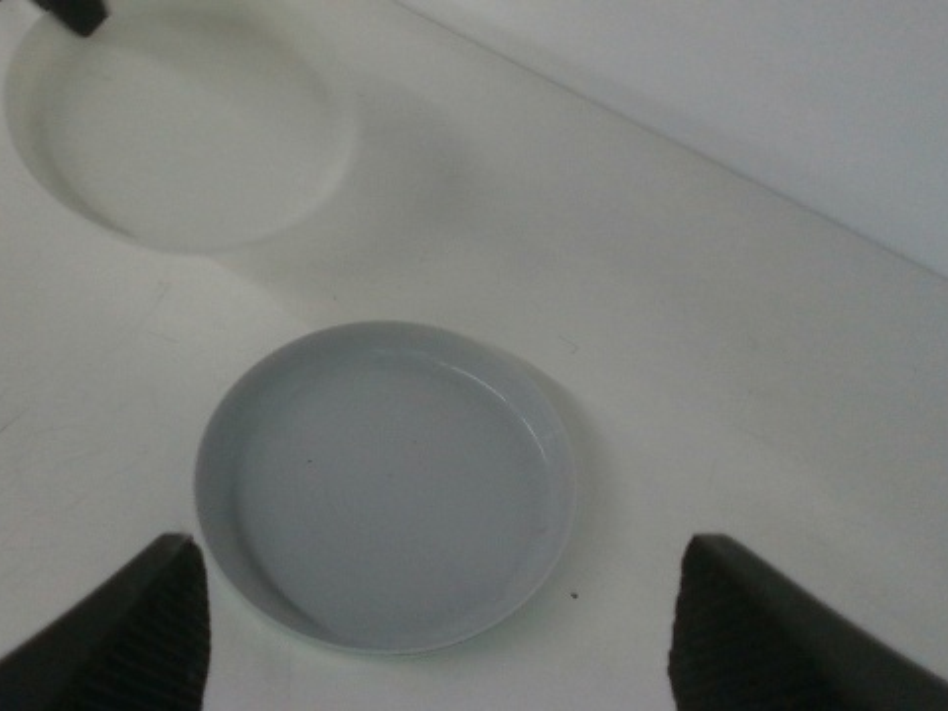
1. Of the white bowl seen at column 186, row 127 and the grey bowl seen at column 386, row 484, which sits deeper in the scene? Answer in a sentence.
As for the white bowl seen at column 186, row 127 and the grey bowl seen at column 386, row 484, the farther away is the white bowl.
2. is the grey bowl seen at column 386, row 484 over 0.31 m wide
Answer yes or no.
no
